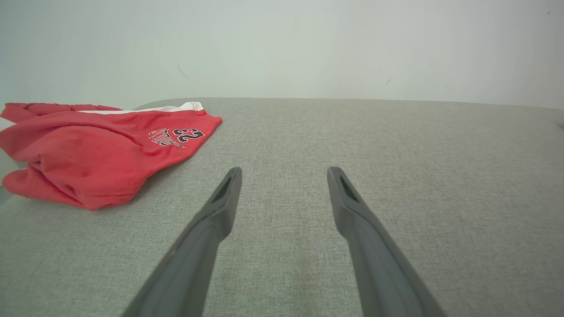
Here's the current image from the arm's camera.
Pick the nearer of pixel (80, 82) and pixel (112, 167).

pixel (112, 167)

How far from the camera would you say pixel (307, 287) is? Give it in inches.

5.8

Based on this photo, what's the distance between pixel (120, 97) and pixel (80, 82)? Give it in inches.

4.7

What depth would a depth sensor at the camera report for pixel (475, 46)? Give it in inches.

20.4

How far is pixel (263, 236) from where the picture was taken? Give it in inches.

6.9

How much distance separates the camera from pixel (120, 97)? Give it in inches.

24.0

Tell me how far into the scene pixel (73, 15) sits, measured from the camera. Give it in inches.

19.6

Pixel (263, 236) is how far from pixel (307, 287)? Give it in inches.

2.0

